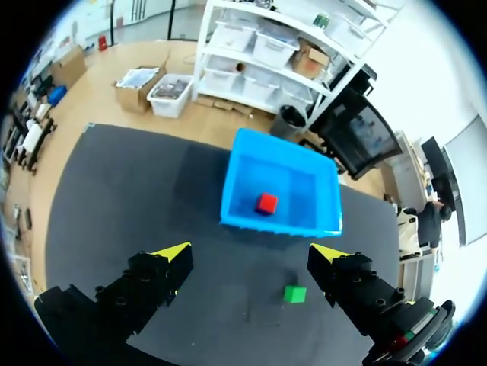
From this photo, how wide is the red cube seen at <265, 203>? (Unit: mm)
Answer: Around 38 millimeters, I'd say.
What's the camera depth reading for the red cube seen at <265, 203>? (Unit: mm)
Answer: Roughly 282 millimeters.
